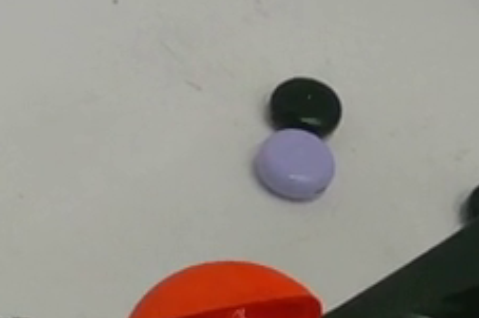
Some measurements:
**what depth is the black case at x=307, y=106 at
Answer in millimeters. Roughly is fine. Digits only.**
546

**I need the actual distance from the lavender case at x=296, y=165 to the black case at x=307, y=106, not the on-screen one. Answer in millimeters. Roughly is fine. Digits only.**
55

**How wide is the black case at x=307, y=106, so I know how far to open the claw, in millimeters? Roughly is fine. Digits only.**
46

